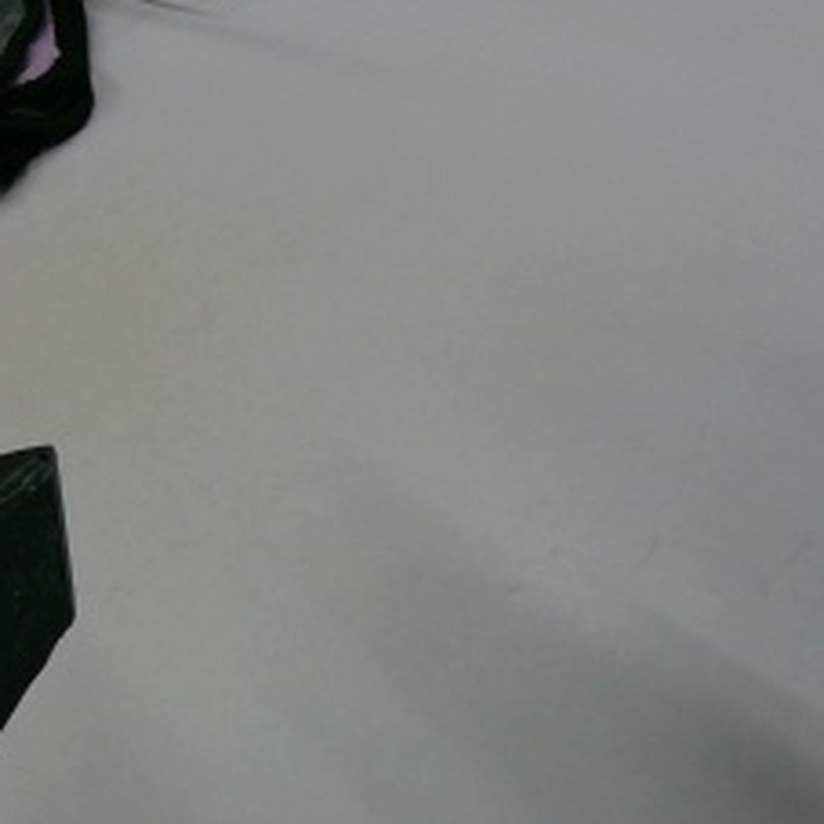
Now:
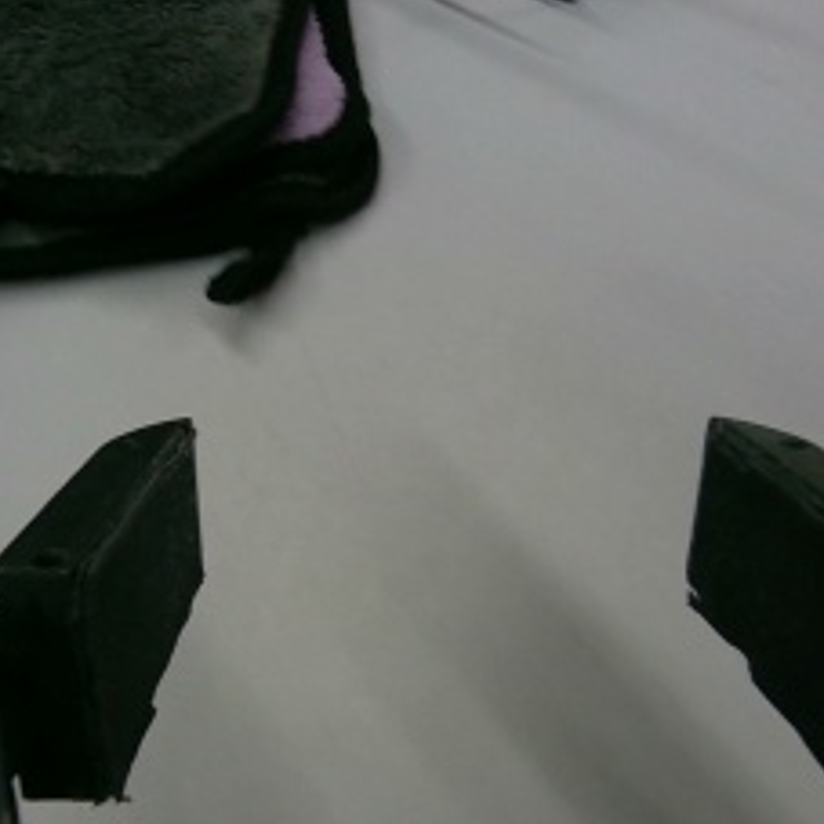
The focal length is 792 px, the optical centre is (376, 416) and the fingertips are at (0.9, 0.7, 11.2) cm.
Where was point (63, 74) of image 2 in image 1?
out of view
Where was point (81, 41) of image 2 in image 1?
out of view
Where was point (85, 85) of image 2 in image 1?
out of view
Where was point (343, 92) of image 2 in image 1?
[58, 55]
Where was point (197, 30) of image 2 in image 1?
out of view
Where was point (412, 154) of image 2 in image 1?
[121, 91]
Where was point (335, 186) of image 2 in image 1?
[54, 115]
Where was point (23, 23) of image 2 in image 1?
out of view
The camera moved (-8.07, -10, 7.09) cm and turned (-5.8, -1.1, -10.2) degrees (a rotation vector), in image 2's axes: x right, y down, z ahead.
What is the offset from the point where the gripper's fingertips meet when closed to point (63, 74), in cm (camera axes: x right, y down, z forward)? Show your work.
Same point in image 1: out of view, so can't triangulate
Depth by eye ≈ 24.4 cm
Right of the camera = (x − centre x) × depth / focal length = (63 − 376) × 24.4 / 792 = -9.6 cm
Down from the camera = (y − centre y) × depth / focal length = (74 − 416) × 24.4 / 792 = -10.5 cm
From the fingertips = (right, down, depth) − fingertips = (-9.6, -10.5, 24.4) − (0.9, 0.7, 11.2) = (-10.5, -11.2, 13.2) cm
Is that point where the fingertips would close? no
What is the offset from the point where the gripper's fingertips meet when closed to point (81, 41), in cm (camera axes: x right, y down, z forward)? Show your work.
Same point in image 1: out of view, so can't triangulate
Depth by eye ≈ 25.3 cm
Right of the camera = (x − centre x) × depth / focal length = (81 − 376) × 25.3 / 792 = -9.4 cm
Down from the camera = (y − centre y) × depth / focal length = (41 − 416) × 25.3 / 792 = -12.0 cm
From the fingertips = (right, down, depth) − fingertips = (-9.4, -12.0, 25.3) − (0.9, 0.7, 11.2) = (-10.3, -12.7, 14.1) cm
Is that point where the fingertips would close? no
